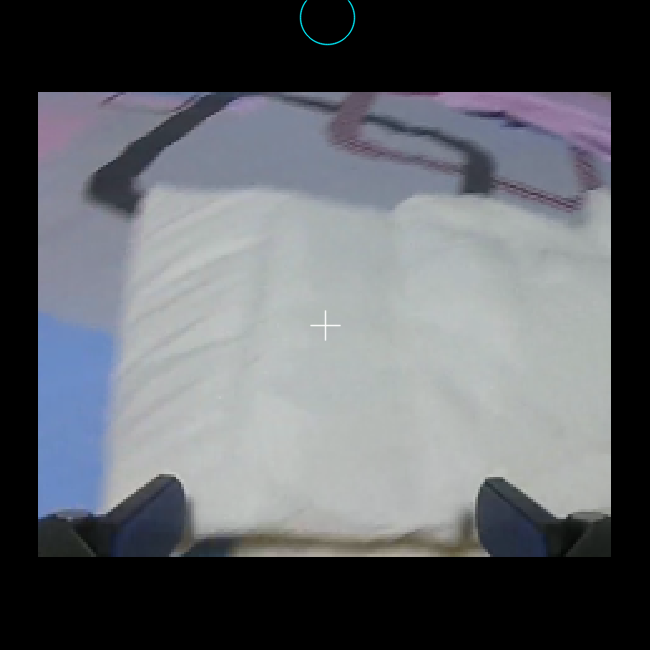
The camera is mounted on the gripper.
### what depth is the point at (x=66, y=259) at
30.1 centimeters

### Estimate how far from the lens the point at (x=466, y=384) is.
22.6 centimeters

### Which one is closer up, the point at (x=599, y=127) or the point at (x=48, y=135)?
the point at (x=48, y=135)

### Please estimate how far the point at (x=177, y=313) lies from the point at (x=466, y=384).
11.1 centimeters

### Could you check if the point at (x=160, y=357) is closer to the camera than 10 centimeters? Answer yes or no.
no

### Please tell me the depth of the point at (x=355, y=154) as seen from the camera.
46.1 centimeters

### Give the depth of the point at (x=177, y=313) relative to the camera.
22.5 centimeters

